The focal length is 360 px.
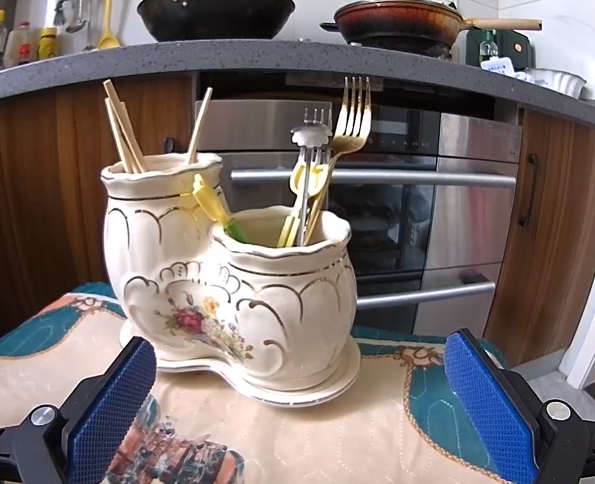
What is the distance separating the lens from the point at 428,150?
0.55m

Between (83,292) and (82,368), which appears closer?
(82,368)

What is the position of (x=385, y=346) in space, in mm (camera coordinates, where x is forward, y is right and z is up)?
(281, 72, -86)

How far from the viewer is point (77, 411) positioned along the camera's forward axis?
6.8 cm

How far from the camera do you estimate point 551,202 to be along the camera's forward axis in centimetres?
64.5

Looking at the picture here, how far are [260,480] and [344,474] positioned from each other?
0.151 ft

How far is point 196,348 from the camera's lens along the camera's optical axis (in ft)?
0.76

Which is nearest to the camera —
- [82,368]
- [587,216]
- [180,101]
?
[82,368]

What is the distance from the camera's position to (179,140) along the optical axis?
0.48 meters

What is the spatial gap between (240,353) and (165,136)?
376 mm

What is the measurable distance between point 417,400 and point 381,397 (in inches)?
0.99

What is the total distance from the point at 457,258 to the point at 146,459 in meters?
0.62

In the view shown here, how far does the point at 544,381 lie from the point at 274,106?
107.4 cm

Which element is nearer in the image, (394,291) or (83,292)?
(83,292)

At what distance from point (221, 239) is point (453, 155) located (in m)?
0.50

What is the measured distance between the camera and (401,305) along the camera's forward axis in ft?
1.95

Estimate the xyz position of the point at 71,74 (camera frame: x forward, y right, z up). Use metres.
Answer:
(0.387, -0.313, 0.229)

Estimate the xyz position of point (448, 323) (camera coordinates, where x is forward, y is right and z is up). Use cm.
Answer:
(68.8, 31.2, -17.1)

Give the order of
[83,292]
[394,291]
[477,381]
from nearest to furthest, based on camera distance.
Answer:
[477,381] < [83,292] < [394,291]

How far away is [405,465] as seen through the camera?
172 mm

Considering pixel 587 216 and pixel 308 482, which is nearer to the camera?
pixel 308 482

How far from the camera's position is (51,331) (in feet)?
0.88

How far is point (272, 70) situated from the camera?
0.45 meters
